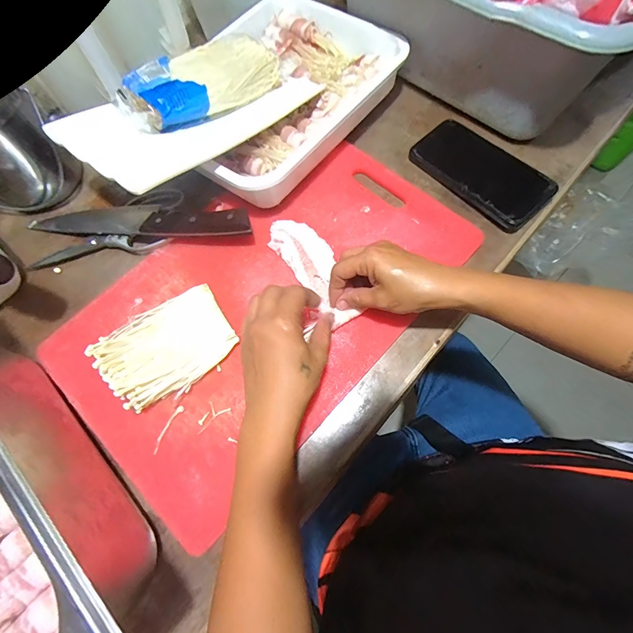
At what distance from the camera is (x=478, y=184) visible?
407mm

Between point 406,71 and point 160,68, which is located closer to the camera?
point 160,68

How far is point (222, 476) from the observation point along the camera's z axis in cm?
31.5

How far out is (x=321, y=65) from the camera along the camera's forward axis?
18.02 inches

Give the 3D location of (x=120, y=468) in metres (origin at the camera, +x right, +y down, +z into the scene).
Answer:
(-0.187, 0.145, 0.322)

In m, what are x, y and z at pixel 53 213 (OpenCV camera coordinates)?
(-0.332, -0.130, 0.426)

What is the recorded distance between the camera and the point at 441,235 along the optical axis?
38.7 cm

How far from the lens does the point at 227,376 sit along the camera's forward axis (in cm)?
34.3

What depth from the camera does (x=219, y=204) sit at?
40.9cm

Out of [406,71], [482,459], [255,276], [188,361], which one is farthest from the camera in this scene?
[406,71]

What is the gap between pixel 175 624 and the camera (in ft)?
0.951

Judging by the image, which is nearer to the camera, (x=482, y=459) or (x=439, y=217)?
(x=482, y=459)

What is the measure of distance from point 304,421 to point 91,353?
0.217m

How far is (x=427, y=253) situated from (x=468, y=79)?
0.765 feet

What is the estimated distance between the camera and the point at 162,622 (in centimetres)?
28.9

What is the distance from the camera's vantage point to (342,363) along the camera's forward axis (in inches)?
13.52

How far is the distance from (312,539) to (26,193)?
0.556m

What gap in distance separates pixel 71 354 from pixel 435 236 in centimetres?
41.6

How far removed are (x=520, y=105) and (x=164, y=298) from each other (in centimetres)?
47.2

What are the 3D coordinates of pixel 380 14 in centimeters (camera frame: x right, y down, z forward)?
(8.1, -38.2, 42.6)

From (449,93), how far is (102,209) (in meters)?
0.474

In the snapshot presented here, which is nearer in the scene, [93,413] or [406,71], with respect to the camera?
[93,413]

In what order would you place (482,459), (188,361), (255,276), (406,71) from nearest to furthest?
(482,459) < (188,361) < (255,276) < (406,71)
